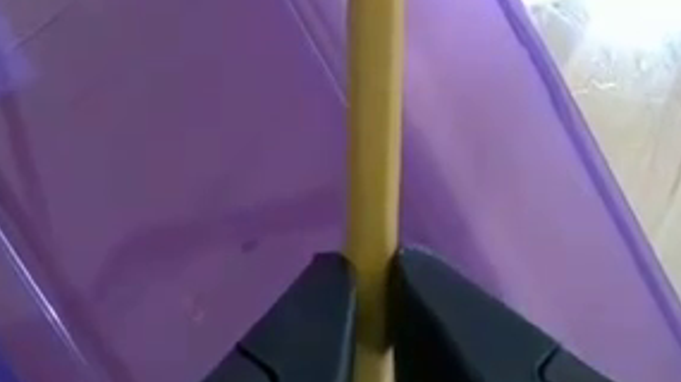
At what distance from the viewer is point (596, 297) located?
0.253 meters

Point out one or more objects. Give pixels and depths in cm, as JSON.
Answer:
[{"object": "yellow pencil", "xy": [373, 25], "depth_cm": 9.4}]

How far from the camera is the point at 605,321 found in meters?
0.254

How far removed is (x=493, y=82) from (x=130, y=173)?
12.5 centimetres

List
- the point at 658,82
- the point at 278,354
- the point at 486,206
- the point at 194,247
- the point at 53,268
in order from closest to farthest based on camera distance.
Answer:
the point at 278,354 < the point at 53,268 < the point at 194,247 < the point at 486,206 < the point at 658,82

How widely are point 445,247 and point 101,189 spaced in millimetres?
99

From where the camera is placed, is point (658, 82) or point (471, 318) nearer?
point (471, 318)

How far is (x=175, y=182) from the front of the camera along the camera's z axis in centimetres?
16.2

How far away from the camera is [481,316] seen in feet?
0.275

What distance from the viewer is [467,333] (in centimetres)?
7.9

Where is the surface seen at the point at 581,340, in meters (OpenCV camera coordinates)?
(0.072, 0.045, 0.244)

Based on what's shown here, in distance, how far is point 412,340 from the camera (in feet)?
0.277

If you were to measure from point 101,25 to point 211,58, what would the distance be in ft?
0.088

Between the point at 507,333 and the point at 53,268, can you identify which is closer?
the point at 507,333

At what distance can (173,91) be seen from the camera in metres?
0.165

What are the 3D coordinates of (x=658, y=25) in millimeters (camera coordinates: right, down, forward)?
(126, -67, 318)

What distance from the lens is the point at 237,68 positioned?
178mm

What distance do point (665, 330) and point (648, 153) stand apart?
63mm
